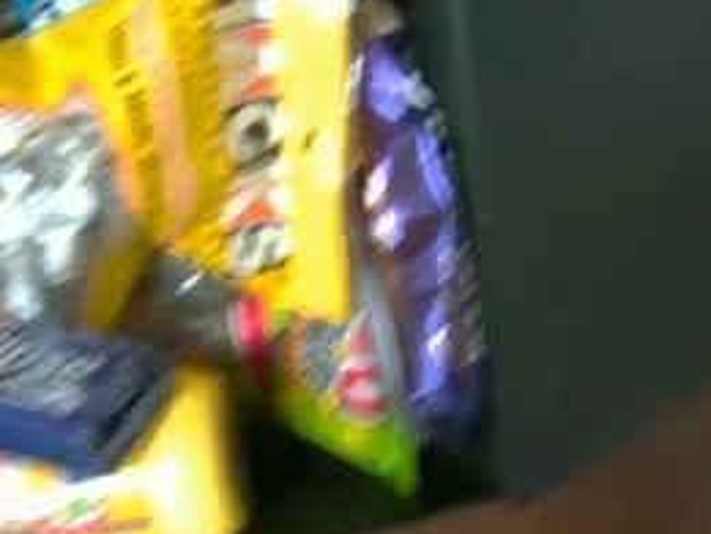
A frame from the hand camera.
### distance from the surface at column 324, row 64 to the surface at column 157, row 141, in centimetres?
Roughly 4.9 centimetres.

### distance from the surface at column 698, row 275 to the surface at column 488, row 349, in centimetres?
Roughly 12.1 centimetres.

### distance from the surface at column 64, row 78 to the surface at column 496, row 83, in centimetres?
Roughly 12.2 centimetres.

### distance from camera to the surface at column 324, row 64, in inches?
Roughly 9.6 inches.

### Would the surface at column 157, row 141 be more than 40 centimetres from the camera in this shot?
No.

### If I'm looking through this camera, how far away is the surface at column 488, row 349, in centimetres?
Roughly 27.0 centimetres.

